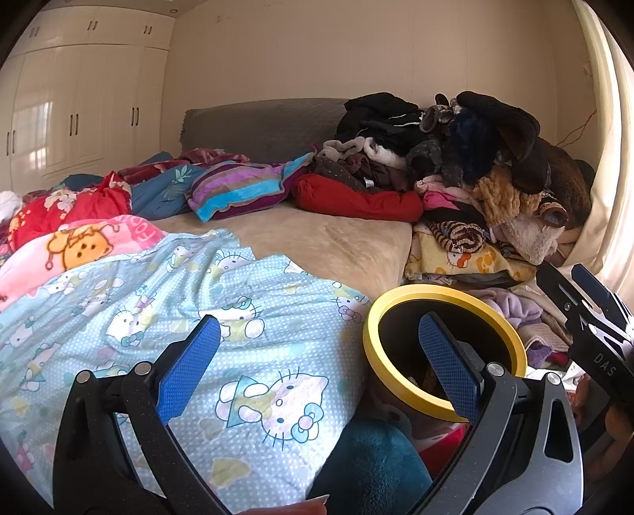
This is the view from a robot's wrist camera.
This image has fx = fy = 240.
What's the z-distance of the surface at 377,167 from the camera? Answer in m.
0.974 m.
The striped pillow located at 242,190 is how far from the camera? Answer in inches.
31.8 in or so.
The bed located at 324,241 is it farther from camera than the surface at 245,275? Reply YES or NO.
YES
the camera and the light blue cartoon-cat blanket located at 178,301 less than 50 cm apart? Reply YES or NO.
YES
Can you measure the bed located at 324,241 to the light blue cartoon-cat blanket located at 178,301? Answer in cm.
I get 41.6 cm.
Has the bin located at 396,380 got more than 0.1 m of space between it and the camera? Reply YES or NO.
YES
